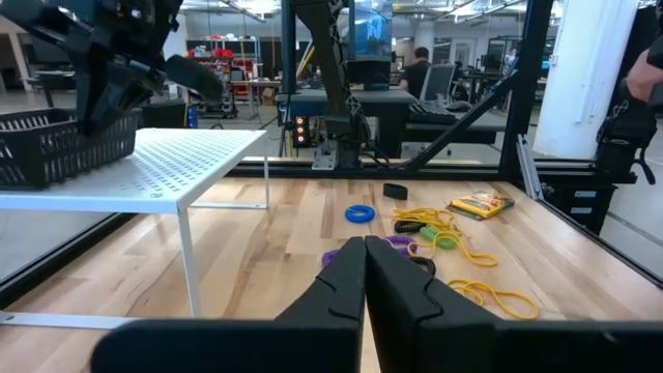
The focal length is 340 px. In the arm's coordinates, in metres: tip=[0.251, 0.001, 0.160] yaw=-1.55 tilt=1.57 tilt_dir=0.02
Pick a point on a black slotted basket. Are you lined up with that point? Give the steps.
Black slotted basket: pixel (49, 153)
Going straight down, the gripper lands: below the image
Gap right in the image ≈ -0.251 m
Gap up in the image ≈ 0.175 m
Image right, in the arm's axes = (cos(yaw), sin(yaw)) = (cos(-1.55), sin(-1.55)) = (0.021, -1.000)
Image up, in the arm's axes = (-sin(yaw), cos(yaw)) = (1.000, 0.021)
Move = gap right · image right + gap up · image up = -0.251 · (0.021, -1.000) + 0.175 · (1.000, 0.021) = (0.170, 0.255) m
Goal = tip + move = (0.251, 0.001) + (0.170, 0.255) = (0.421, 0.256) m
Distance to move = √(0.170² + 0.255²) = 0.306 m
Lined up (within 0.02 m)? 0.306 ≥ 0.02, so no
